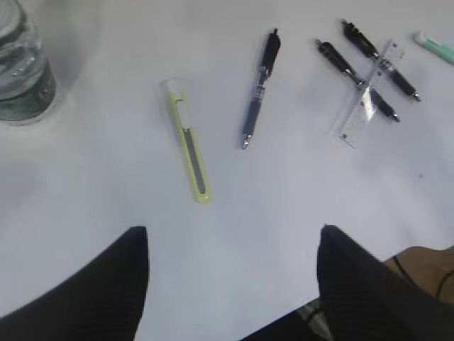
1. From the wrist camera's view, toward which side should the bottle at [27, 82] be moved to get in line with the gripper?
right
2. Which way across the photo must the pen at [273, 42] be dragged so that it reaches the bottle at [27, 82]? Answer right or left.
left
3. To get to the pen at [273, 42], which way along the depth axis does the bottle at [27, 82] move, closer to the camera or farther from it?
farther
